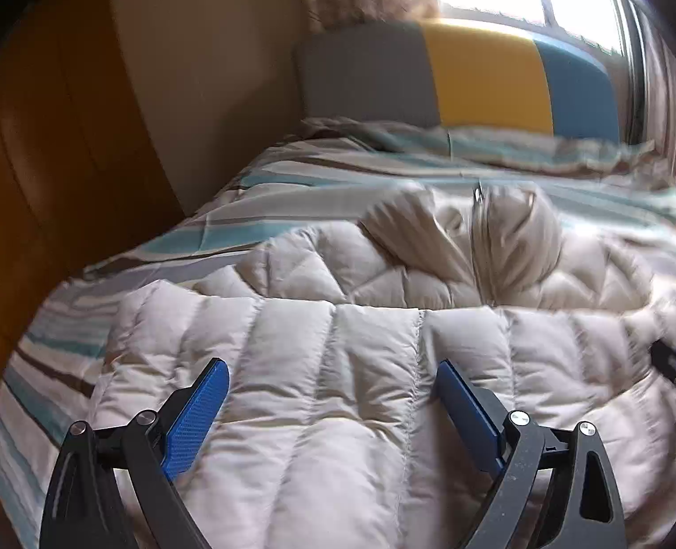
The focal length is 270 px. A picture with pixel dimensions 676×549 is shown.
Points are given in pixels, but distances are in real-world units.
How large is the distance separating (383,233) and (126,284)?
354mm

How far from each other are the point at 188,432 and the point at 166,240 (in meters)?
0.437

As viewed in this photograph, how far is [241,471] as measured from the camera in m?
0.080

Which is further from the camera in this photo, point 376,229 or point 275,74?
point 275,74

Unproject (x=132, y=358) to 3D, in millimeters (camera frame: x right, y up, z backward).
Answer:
(-124, -49, -126)

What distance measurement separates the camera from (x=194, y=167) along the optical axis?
4.037ft

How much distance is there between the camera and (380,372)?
109 millimetres

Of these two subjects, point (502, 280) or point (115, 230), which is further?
point (115, 230)

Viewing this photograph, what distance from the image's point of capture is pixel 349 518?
0.209ft

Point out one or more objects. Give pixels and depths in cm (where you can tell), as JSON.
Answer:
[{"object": "collar", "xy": [480, 231], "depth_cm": 16.4}, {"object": "wooden wardrobe", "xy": [36, 178]}]

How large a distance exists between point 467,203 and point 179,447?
215 mm

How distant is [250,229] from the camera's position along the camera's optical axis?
376 mm

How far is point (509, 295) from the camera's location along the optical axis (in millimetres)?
151

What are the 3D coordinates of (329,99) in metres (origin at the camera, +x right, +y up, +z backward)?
(-0.022, 0.496, -0.662)

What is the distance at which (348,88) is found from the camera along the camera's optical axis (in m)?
0.637

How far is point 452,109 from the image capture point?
60.4 cm

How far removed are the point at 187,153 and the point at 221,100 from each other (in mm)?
368
